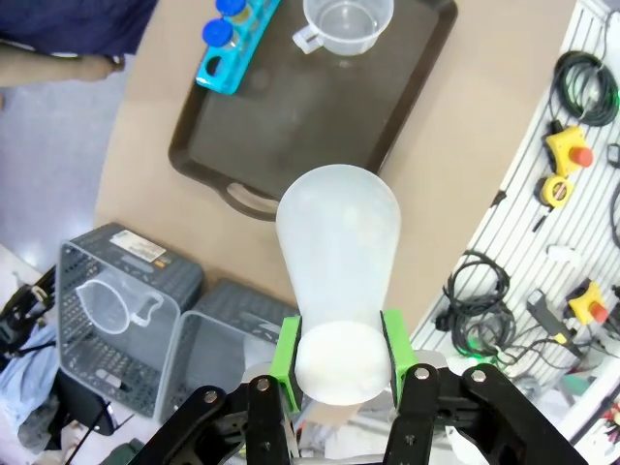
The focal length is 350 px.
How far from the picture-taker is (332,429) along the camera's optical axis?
1.82 meters

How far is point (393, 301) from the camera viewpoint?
0.56 m

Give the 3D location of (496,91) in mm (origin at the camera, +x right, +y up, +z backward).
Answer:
(268, 213, -433)

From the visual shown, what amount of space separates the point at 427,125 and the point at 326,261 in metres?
0.37

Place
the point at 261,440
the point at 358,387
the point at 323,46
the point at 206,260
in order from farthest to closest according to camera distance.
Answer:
the point at 206,260, the point at 323,46, the point at 358,387, the point at 261,440

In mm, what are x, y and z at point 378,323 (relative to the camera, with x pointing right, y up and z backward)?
(27, -35, -139)

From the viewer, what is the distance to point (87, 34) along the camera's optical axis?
43.6cm

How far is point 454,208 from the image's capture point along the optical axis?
499mm

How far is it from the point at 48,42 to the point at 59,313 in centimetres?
46.4

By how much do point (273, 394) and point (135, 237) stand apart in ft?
1.71

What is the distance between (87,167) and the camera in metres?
1.48

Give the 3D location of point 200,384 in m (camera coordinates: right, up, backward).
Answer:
(-0.229, -0.298, -0.652)

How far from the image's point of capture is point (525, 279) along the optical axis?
67.0 centimetres

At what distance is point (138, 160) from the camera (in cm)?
51.1

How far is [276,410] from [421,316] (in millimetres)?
516

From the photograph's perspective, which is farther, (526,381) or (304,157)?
(526,381)

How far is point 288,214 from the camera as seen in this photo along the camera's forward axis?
21.2cm

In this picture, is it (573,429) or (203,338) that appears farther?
(573,429)

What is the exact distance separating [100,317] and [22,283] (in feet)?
6.79

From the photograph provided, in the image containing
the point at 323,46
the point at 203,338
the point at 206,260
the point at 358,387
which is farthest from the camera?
the point at 203,338

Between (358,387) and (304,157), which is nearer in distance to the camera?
(358,387)

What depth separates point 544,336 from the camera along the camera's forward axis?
0.69m

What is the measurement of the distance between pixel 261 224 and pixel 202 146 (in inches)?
5.78
